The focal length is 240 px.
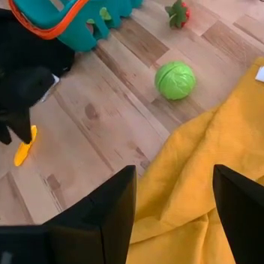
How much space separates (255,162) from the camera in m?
0.25

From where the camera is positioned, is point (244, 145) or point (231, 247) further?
point (244, 145)

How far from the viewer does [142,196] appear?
0.919ft

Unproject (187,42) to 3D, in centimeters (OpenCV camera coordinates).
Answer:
(8.5, -13.5, 36.0)

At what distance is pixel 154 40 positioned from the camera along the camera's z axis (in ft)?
1.26

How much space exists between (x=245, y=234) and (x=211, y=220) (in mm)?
201

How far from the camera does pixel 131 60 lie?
0.39 metres

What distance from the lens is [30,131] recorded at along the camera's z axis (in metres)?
0.36

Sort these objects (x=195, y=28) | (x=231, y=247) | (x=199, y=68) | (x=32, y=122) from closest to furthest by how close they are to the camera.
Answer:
(x=231, y=247), (x=199, y=68), (x=195, y=28), (x=32, y=122)

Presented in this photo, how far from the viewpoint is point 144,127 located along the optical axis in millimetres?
335

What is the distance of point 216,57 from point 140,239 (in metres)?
0.26

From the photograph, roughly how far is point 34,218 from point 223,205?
321 mm

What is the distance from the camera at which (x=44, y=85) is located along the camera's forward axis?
0.988 feet

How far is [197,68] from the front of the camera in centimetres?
33.8

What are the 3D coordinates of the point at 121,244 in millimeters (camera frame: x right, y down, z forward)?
(-3, 36, 79)

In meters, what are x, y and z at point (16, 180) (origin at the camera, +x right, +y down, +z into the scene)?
(-0.171, 0.074, 0.381)

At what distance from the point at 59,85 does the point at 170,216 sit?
0.932ft

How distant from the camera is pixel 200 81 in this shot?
32.9 cm

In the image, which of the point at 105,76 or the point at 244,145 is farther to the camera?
the point at 105,76

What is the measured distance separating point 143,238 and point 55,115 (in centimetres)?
23.6

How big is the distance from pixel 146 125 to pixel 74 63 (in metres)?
0.18

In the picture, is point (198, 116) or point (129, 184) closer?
point (129, 184)

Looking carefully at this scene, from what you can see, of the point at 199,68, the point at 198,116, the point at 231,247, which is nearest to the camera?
the point at 231,247
